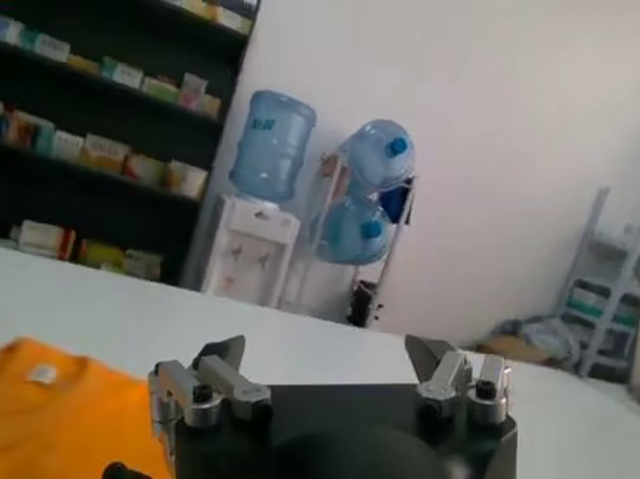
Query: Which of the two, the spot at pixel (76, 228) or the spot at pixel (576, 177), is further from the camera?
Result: spot at pixel (576, 177)
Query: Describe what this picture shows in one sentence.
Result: A gripper is held over a white table with an orange garment on it, in a room with a water dispenser, spare water bottles on a rack and dark shelves full of boxes.
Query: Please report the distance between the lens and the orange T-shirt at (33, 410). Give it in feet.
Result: 0.9
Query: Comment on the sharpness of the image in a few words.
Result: Soft and somewhat blurry
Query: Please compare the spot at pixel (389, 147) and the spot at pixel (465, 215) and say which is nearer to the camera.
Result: spot at pixel (389, 147)
